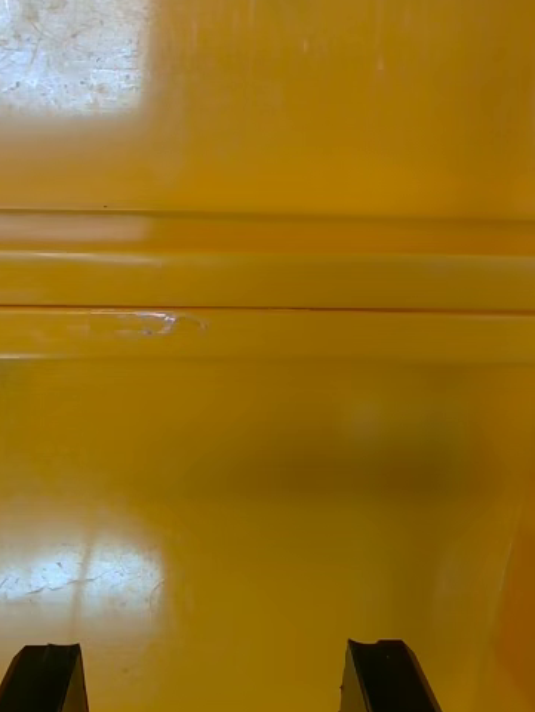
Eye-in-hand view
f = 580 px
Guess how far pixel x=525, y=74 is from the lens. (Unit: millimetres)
Roughly 211 mm.
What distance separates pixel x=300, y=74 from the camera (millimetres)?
It's about 202 mm away.
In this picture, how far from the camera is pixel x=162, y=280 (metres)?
Estimated at 0.154 m.
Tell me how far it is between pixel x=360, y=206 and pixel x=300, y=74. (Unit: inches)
They're about 1.9 in apart.
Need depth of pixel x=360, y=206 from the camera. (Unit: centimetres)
Maybe 21.7 cm.
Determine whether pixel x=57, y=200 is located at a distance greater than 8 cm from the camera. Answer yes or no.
Yes
